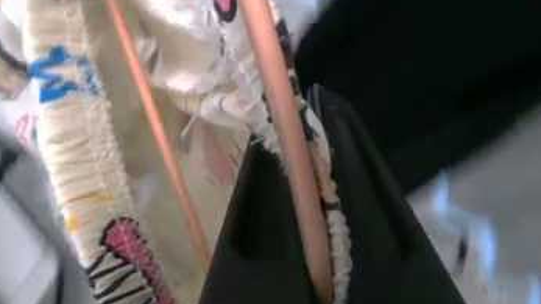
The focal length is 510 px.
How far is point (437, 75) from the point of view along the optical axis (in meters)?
0.436

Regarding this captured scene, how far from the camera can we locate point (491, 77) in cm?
37.9

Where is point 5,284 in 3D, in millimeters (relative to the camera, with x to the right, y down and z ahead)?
(-389, 193, 743)

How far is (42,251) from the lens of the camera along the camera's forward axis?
2.572 feet

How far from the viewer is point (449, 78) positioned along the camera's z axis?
420 millimetres

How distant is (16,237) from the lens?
769 millimetres

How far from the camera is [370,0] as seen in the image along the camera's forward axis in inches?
24.09

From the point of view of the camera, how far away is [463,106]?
39.7 centimetres

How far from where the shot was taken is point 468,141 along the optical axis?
0.392 metres

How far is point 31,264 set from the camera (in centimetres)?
76.7

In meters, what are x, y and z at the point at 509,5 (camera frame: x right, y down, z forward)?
(0.181, -0.112, 0.379)
